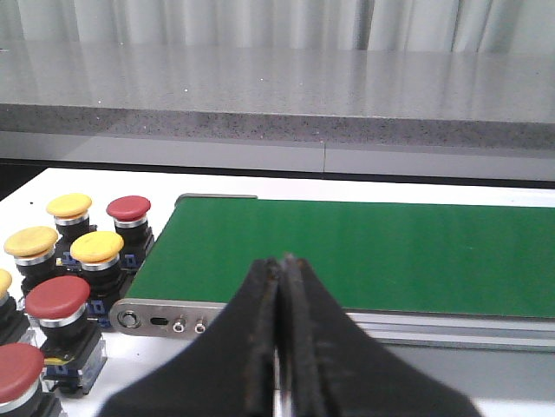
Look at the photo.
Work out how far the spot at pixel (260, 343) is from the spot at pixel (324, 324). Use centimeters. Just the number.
1.4
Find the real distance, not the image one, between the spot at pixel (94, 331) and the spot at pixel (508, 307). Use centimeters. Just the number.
28.2
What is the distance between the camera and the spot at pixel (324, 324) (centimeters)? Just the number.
8.2
